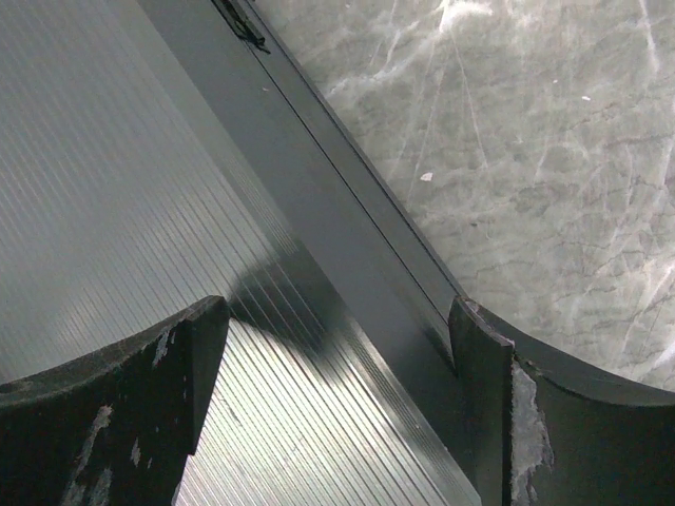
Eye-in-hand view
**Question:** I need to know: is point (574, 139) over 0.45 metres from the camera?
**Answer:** nope

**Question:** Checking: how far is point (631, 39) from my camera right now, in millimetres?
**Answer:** roughly 181 millimetres

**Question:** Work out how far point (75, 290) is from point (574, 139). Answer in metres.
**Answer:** roughly 0.217 metres

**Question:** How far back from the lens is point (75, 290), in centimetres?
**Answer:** roughly 18.5 centimetres

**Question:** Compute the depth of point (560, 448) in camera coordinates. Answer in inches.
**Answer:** roughly 2.7 inches

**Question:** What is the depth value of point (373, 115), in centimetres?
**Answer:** roughly 22.7 centimetres

